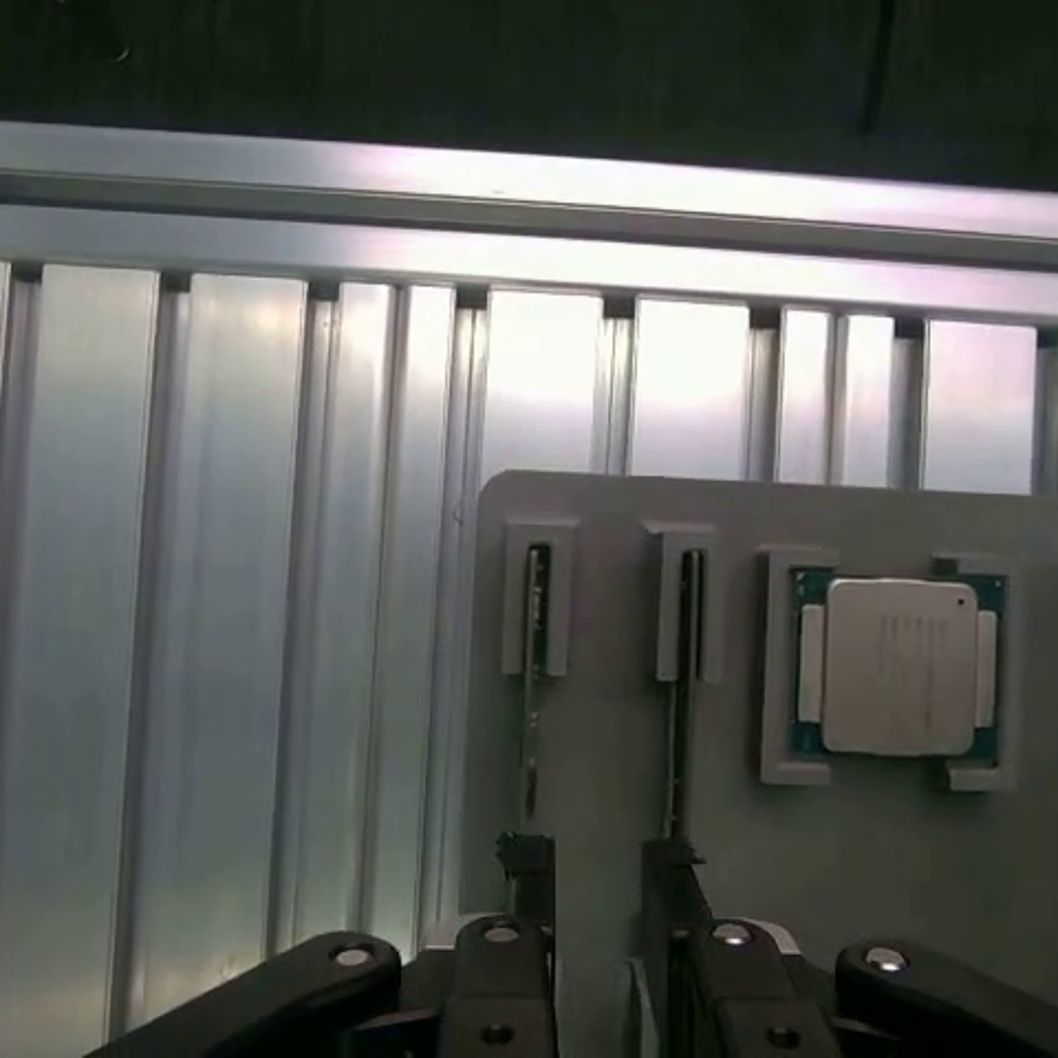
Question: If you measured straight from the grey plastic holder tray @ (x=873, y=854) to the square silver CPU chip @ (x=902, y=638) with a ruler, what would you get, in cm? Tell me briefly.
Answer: About 5.8 cm apart.

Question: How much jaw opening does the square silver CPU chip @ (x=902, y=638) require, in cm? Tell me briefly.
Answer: Best guess: 3.7 cm.

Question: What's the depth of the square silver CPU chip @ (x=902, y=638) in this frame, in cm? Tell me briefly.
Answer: About 21.2 cm.

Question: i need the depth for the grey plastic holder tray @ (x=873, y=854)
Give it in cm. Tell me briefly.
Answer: Around 22.3 cm.

